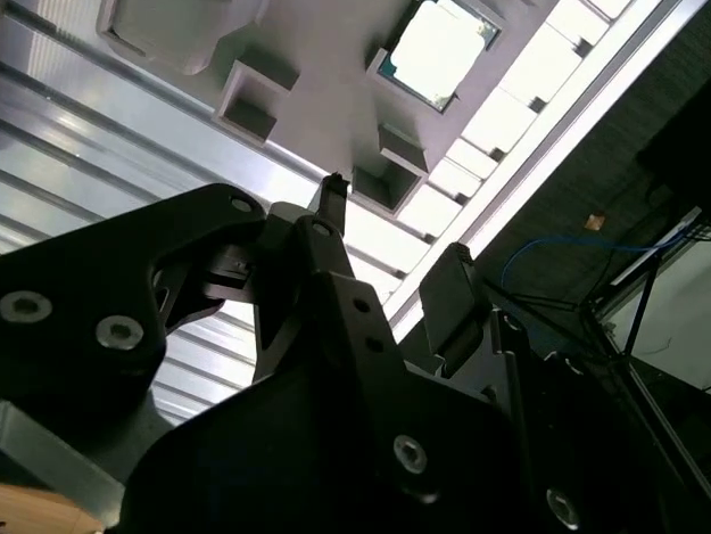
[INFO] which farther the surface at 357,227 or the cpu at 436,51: the surface at 357,227
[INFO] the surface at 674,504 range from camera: 3.2 inches
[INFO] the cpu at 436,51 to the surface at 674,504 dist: 9.4 inches
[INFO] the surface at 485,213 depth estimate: 13.1 inches
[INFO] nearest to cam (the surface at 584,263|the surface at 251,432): the surface at 251,432
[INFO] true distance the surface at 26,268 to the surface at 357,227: 11.1 inches
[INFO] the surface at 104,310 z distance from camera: 2.8 inches
